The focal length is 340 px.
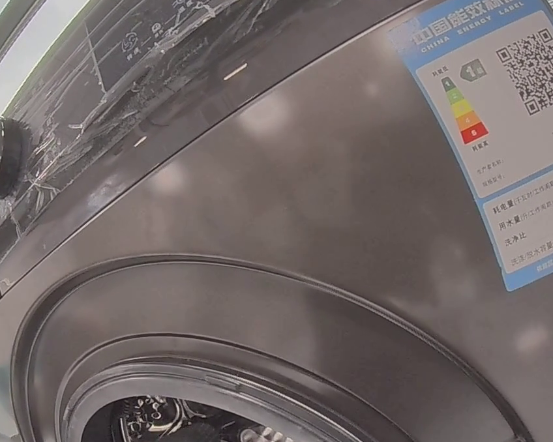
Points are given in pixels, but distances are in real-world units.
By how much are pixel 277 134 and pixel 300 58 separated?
1.29 inches

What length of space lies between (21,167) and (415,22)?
229mm

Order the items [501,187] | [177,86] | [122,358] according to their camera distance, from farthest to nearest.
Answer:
[122,358]
[177,86]
[501,187]

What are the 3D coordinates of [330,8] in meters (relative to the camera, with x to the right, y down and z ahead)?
(0.025, -0.086, 0.129)

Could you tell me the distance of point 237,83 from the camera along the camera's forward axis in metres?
0.142

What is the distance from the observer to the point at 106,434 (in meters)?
0.265

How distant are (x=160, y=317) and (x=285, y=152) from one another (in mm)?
116

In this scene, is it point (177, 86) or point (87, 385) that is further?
point (87, 385)

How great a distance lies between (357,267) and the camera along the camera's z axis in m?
0.141

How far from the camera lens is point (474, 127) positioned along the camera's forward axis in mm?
122

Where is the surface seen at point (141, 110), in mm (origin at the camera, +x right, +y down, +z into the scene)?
(-63, -55, 153)

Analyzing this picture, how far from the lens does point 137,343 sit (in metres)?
0.190

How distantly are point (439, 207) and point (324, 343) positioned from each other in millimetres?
79

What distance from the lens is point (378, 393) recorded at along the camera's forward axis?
0.493ft

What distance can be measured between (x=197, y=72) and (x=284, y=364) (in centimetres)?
14.7

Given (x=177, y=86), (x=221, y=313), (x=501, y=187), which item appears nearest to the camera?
(x=501, y=187)

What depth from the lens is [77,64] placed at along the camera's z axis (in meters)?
0.163

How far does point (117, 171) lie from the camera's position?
163 millimetres

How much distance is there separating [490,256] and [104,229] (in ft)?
0.609

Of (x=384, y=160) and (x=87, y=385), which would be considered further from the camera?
(x=87, y=385)

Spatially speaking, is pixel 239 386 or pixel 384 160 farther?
pixel 239 386

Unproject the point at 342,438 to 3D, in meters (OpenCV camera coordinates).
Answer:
(0.038, 0.109, 0.154)

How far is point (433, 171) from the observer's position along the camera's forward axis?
5.04 inches
